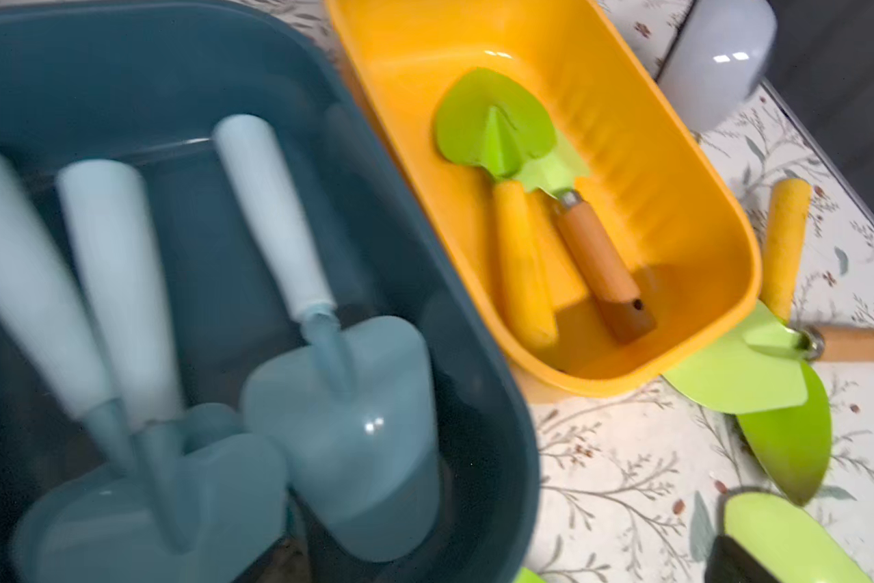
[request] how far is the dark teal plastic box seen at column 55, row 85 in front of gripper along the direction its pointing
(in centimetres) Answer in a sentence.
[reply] Projected onto the approach axis, the distance from the fingertips to the dark teal plastic box seen at column 55, row 85 comes to 13.2cm.
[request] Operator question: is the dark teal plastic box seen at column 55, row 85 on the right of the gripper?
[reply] No
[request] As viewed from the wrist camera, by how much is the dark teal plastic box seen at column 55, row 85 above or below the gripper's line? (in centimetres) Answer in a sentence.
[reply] The up/down offset of the dark teal plastic box seen at column 55, row 85 from the tool axis, in the gripper frame, is 7.6cm up.
